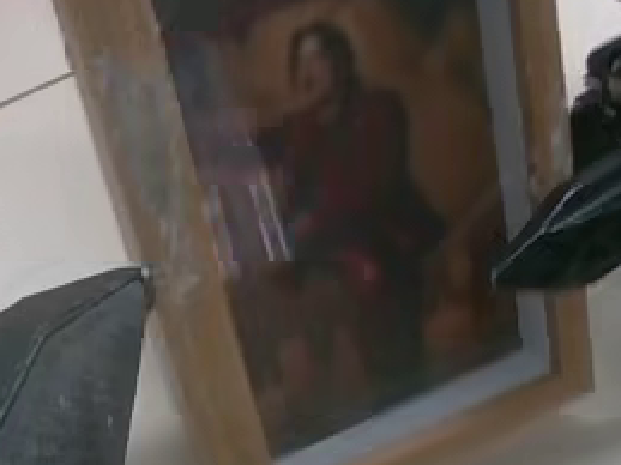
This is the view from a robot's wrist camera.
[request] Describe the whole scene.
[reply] A tilted picture in a light wooden frame fills most of the view, with dark gripper fingers on either side. The picture is dark and blurry, showing a person in dark reddish clothing against a brownish-orange background, with some reflections on its surface. The surroundings are pale, with something black at the right edge.
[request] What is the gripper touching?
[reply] It appears to be touching or about to grip a wooden picture frame.
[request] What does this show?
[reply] A blurry close-up of a wooden-framed picture of a person between two dark gripper fingers.
[request] Can you tell how far the portrait seen at (327, 154) is from the camera? No need to be exact.
[reply] The z-distance from the camera to the portrait seen at (327, 154) is 0.23 metres.
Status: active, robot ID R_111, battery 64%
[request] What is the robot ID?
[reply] R_111
[request] Compute the depth of the spot at (538, 176) in camera coordinates. No need to be exact.
[reply] The camera sees the spot at (538, 176) at a depth of 0.25 metres.
[request] Need the closer of the spot at (97, 37) and the spot at (250, 375) to the camera.
[reply] Measured from the camera, the closer of the spot at (97, 37) and the spot at (250, 375) is the spot at (97, 37).
[request] Measure the portrait seen at (327, 154) to the spot at (439, 389), straight line. No need to be exact.
[reply] The vector from the portrait seen at (327, 154) to the spot at (439, 389) has a length of 0.08 metres.
